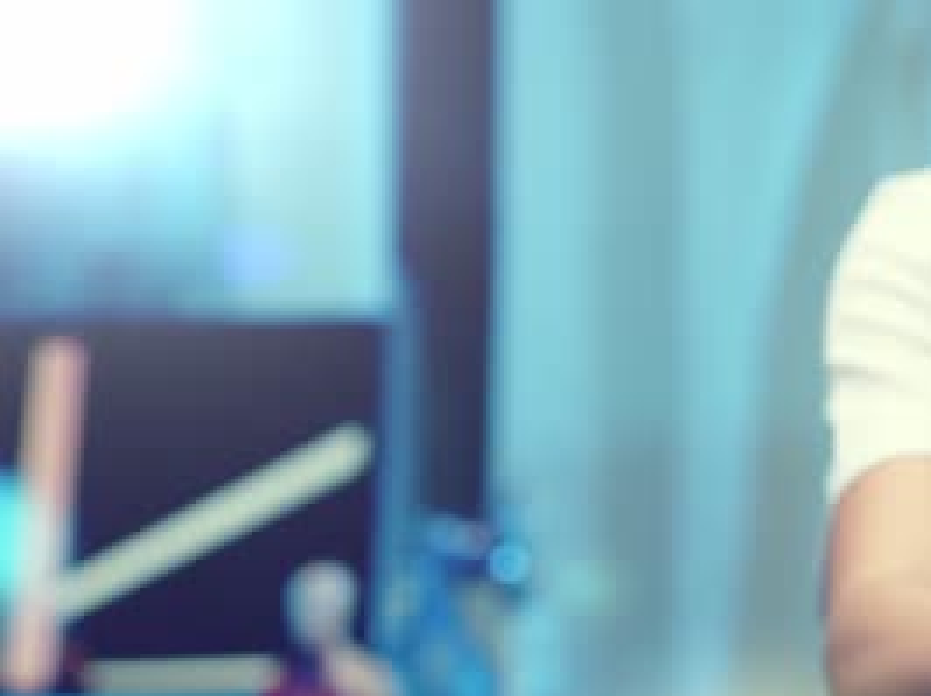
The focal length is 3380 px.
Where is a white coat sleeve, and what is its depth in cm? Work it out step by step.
Location: (911, 334)
Edges: (908, 456), (922, 176)
Apparent size = √((922 - 908)² + (456 - 176)²) = 280 px
Real size ≈ 12.5 cm
Distance from the camera = focal length · real size / apparent size = 3380 · 12.5 / 280 = 150.9 cm
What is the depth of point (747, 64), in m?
1.946
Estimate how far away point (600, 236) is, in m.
2.246
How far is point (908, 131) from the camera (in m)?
1.783
